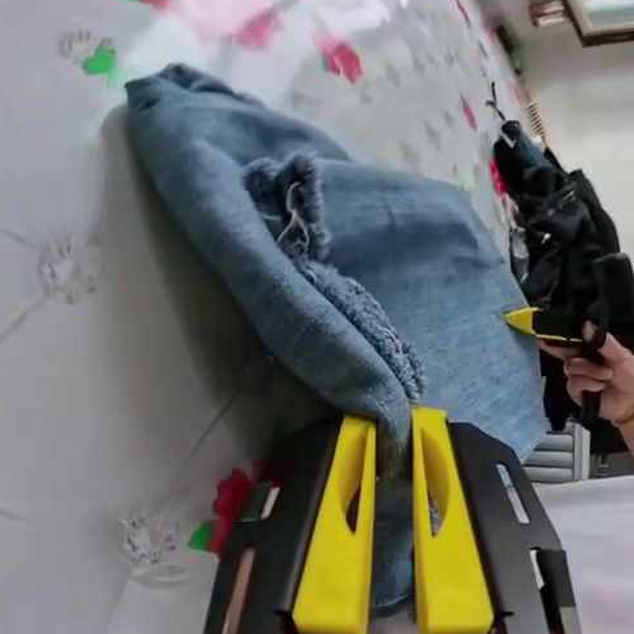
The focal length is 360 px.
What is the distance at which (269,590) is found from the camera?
0.190 ft

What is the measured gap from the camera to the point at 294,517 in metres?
0.074

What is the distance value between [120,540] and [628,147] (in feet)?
7.278

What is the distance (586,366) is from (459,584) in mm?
325

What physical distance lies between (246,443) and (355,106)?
31.9 cm

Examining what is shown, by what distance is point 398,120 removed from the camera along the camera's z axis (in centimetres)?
40.1

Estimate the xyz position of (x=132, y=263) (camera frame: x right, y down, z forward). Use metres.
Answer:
(-0.090, -0.029, 0.170)

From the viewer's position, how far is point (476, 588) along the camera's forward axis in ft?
0.168

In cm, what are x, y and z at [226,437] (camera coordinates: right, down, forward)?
(-5.1, 6.2, 18.7)

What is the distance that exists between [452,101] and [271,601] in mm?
734

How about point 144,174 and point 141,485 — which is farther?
point 144,174

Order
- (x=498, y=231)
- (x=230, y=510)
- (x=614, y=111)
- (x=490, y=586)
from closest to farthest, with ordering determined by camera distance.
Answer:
(x=490, y=586)
(x=230, y=510)
(x=498, y=231)
(x=614, y=111)

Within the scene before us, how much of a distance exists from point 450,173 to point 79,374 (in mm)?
510

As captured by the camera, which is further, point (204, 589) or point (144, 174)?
point (144, 174)

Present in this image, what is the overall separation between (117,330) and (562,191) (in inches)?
34.93

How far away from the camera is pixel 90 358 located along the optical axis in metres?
0.148

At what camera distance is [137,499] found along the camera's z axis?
0.146 m

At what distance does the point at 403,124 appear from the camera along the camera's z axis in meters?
0.409

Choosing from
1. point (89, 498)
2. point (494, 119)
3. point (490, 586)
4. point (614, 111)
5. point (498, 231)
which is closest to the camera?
point (490, 586)

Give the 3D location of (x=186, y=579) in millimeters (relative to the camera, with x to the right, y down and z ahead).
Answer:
(-73, 123, 146)

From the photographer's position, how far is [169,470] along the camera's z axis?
0.527 ft

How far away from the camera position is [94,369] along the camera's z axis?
148mm

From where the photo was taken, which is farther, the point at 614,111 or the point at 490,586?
the point at 614,111
